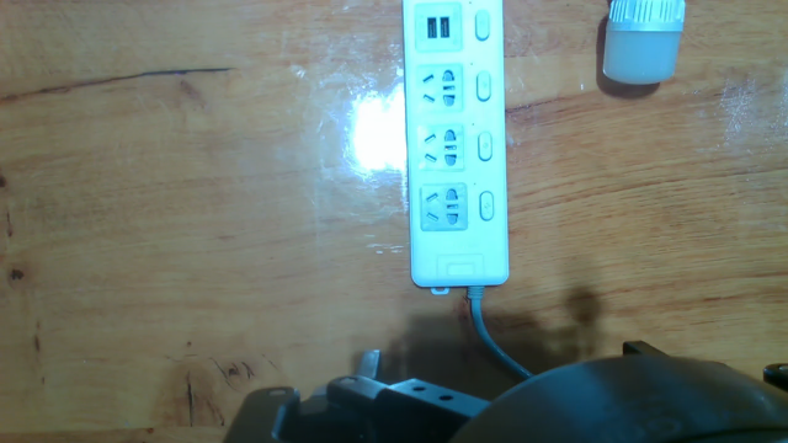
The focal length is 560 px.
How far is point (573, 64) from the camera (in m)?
0.422
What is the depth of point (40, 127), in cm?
42.4
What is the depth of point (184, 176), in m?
0.425
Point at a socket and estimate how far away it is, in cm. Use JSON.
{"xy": [445, 197], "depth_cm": 39.4}
